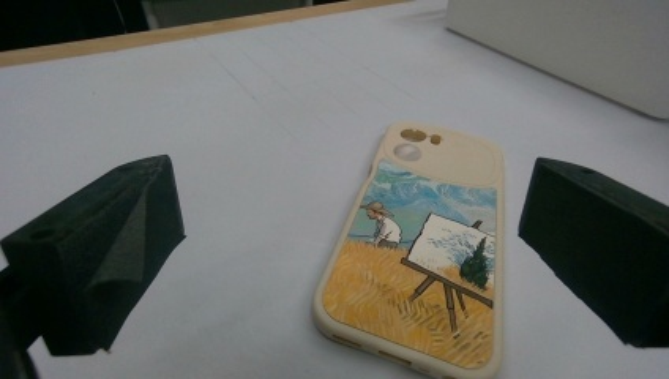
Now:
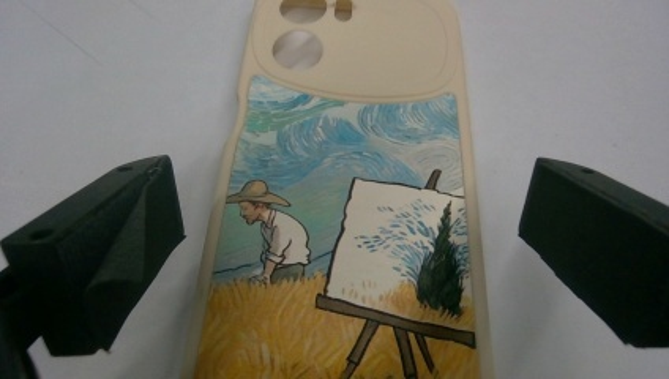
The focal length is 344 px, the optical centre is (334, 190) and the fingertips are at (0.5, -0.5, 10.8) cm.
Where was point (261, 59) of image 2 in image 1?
[387, 152]
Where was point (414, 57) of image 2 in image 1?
[473, 168]
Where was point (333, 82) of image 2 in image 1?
[425, 170]
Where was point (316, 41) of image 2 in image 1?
[418, 151]
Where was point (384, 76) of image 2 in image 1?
[454, 173]
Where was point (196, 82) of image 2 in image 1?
[346, 159]
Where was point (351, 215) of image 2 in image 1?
[426, 228]
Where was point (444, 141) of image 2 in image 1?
[486, 208]
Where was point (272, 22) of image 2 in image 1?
[395, 139]
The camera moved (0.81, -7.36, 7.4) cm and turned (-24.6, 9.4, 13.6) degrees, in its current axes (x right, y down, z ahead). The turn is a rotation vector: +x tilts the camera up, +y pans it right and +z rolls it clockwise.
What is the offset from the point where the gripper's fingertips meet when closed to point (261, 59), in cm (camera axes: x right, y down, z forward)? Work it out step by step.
Match in image 1: (387, 152)
Lens distortion: small
Corrected for the turn = (387, 152) rotated by (24.6, -9.4, -13.6) degrees = (302, -20)
Parallax in y = -20 - 59 = -79 px
Pixels from centre = -20 - 190 = -210 px
Depth = (focal length * move down - pixels from centre * move ahead) / parallax = (344 * (-7.36) - (-210) * 7.4) / (-79) = (-2531.84 - (-1554)) / (-79) = -977.84 / (-79) = 12.4 cm
Right of the camera = (x - centre x) * depth / focal length = (261 - 334) * 12.4 / 344 = -2.6 cm
Down from the camera = (y - centre y) * depth / focal length = (59 - 190) * 12.4 / 344 = -4.7 cm
From the fingertips = (right, down, depth) - fingertips = (-2.6, -4.7, 12.4) - (0.5, -0.5, 10.8) = (-3.1, -4.2, 1.6) cm
Between the fingers? no
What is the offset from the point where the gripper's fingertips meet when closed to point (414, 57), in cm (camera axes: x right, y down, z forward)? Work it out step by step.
Match in image 1: (473, 168)
Lens distortion: small
Corrected for the turn = (473, 168) rotated by (24.6, -9.4, -13.6) degrees = (398, -19)
Parallax in y = -19 - 57 = -76 px
Pixels from centre = -19 - 190 = -209 px
Depth = (focal length * move down - pixels from centre * move ahead) / parallax = (344 * (-7.36) - (-209) * 7.4) / (-76) = (-2531.84 - (-1546.6)) / (-76) = -985.24 / (-76) = 13.0 cm
Right of the camera = (x - centre x) * depth / focal length = (414 - 334) * 13.0 / 344 = 3.0 cm
Down from the camera = (y - centre y) * depth / focal length = (57 - 190) * 13.0 / 344 = -5.0 cm
From the fingertips = (right, down, depth) - fingertips = (3.0, -5.0, 13.0) - (0.5, -0.5, 10.8) = (2.5, -4.5, 2.2) cm
Between the fingers? no
